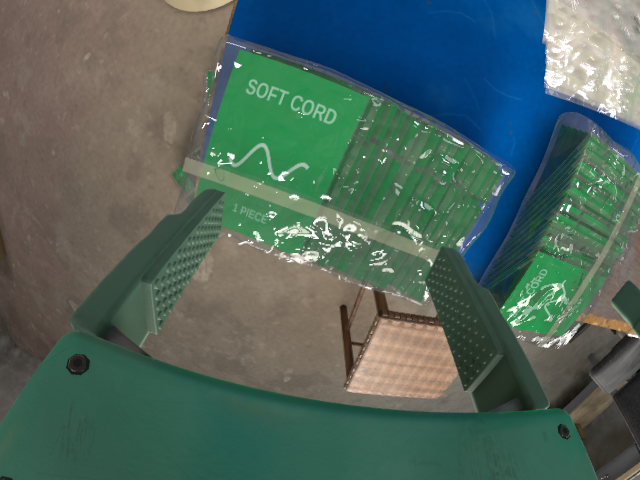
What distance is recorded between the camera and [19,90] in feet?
2.699

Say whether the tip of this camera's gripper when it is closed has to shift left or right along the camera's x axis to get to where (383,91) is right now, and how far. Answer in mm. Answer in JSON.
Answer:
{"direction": "right", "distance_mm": 47}

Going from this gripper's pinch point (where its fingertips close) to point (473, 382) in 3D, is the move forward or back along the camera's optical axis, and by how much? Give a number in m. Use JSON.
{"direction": "back", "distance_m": 0.054}

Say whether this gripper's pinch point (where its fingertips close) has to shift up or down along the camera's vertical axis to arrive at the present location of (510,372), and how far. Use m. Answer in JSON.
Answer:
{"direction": "down", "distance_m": 0.041}

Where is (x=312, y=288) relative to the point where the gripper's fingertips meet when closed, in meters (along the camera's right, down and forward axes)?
(-0.035, 0.192, 1.086)

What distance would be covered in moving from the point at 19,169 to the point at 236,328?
4.488ft

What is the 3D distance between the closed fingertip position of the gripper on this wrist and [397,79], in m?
0.169

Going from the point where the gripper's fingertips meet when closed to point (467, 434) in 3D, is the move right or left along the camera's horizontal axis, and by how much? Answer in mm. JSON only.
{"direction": "right", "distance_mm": 20}

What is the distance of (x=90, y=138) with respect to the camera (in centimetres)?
95.1

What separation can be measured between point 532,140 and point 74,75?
139.4cm

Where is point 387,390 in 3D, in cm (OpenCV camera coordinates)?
(21.3, 47.6, 89.9)

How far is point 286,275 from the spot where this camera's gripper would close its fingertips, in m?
1.078

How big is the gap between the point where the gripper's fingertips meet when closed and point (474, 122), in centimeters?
19.6

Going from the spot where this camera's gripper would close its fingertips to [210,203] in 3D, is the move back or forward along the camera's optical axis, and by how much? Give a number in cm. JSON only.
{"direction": "back", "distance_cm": 2.3}

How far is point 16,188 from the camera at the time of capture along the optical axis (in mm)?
1052

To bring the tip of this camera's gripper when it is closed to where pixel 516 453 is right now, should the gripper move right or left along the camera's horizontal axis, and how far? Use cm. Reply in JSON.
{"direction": "right", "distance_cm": 3.0}

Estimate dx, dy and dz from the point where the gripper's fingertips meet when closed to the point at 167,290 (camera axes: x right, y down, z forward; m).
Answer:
(-0.053, 0.016, -0.057)

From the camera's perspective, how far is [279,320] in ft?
4.343

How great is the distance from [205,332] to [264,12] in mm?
1431

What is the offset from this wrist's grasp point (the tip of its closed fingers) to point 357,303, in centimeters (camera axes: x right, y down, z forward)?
(12.3, 21.9, 91.4)
